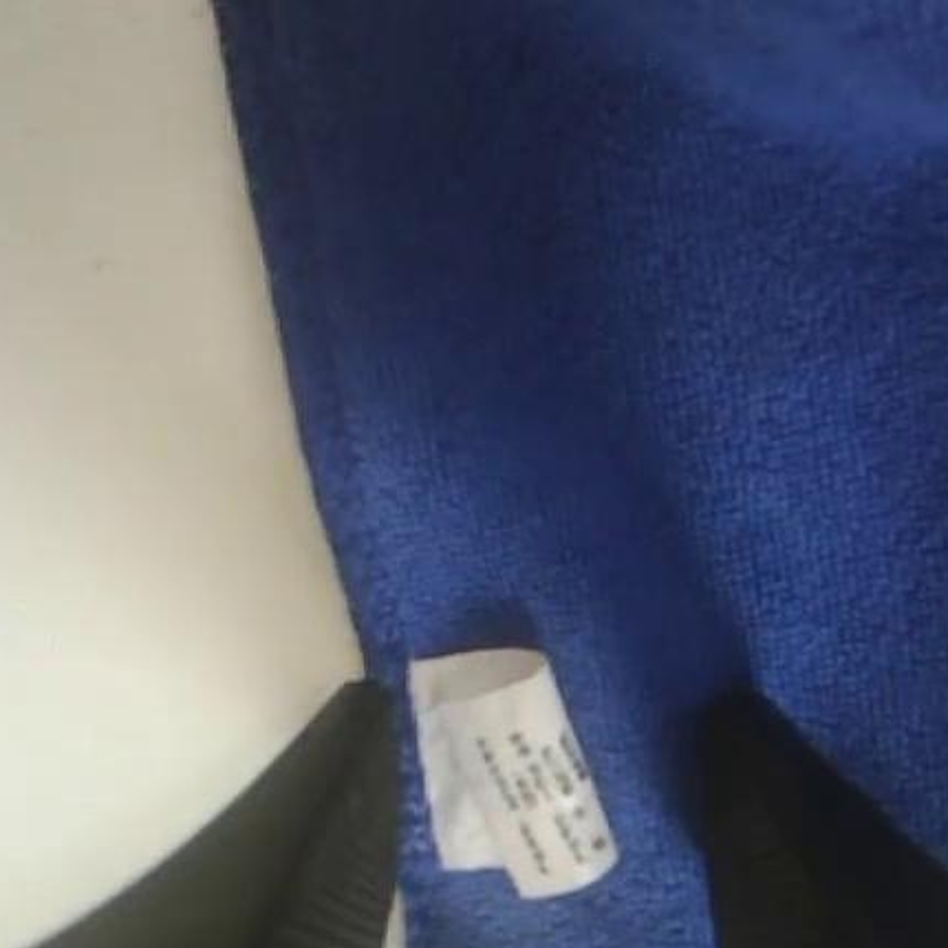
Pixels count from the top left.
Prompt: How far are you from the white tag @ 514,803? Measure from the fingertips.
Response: roughly 6 mm

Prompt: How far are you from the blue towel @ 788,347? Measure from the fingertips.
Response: roughly 53 mm

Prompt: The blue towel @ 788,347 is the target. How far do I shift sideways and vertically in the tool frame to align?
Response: right: 25 mm, then up: 46 mm

